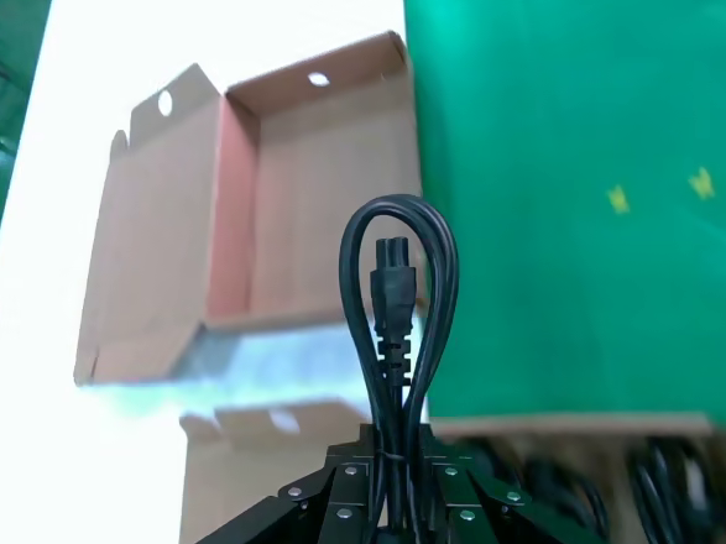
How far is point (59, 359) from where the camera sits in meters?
0.492

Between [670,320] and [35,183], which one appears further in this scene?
[35,183]

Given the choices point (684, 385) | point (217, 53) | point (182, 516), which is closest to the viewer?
point (684, 385)

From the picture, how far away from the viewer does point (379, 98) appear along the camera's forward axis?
436 millimetres

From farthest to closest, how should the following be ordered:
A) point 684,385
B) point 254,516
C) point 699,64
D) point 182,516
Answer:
point 182,516
point 699,64
point 684,385
point 254,516

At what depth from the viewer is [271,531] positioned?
9.9cm

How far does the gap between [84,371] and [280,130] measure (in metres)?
0.290

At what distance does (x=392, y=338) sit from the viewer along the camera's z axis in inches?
5.86

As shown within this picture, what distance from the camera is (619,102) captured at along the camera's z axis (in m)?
0.366

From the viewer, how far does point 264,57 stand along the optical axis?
498mm

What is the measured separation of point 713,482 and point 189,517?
36.6 centimetres

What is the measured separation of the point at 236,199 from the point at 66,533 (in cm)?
33.7

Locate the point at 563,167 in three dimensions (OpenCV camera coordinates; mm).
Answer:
(154, -80, 369)

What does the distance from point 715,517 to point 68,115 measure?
70.0 centimetres

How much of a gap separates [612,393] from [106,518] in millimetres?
427

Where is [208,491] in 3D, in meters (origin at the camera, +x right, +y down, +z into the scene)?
(-0.123, 0.175, 0.385)

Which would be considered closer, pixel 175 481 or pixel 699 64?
pixel 699 64

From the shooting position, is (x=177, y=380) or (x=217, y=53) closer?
(x=177, y=380)

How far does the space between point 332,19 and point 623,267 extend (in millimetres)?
360

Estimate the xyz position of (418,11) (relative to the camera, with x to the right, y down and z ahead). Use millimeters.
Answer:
(53, -246, 456)

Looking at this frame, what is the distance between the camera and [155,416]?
43.7cm

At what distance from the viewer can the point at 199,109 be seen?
450 millimetres

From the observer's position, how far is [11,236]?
0.555 m
